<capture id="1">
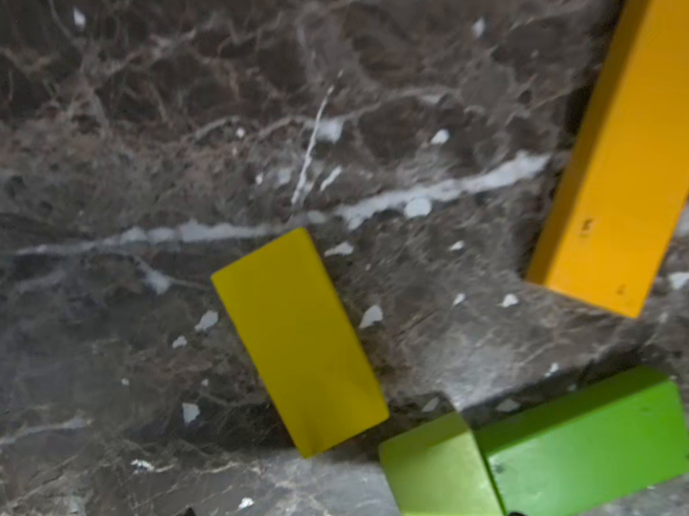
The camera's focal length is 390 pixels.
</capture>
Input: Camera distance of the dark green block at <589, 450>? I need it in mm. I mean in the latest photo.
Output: 118
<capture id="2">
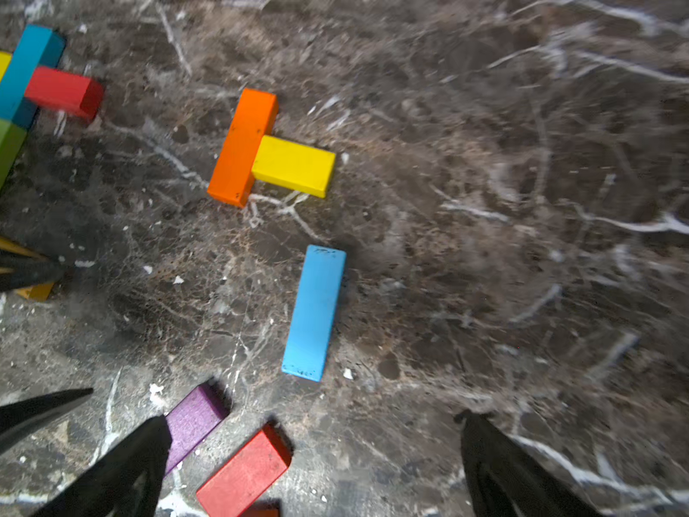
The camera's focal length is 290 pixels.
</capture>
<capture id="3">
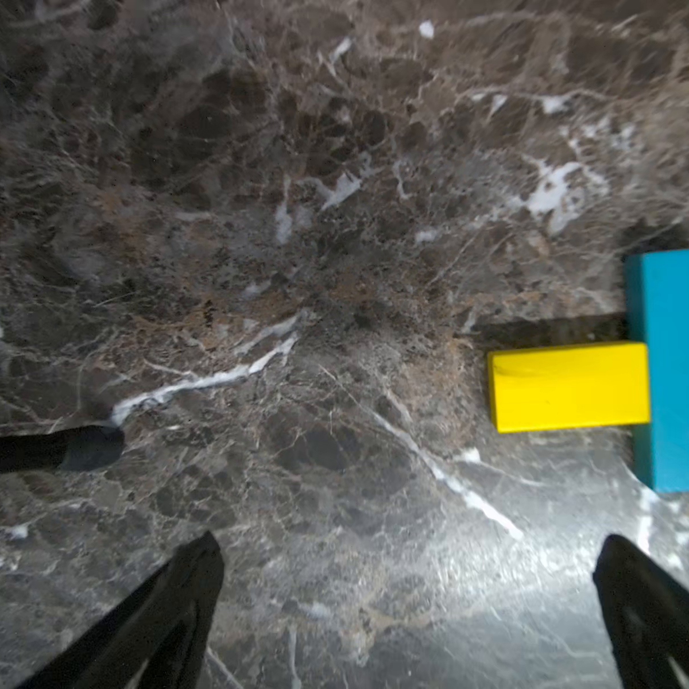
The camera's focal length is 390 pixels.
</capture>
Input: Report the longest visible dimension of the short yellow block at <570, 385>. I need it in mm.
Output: 63
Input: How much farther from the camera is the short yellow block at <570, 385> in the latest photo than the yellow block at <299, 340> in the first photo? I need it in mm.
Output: 39
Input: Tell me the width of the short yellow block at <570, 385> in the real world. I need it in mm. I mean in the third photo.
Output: 31
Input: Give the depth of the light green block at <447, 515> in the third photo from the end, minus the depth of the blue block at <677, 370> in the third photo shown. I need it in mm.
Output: -29
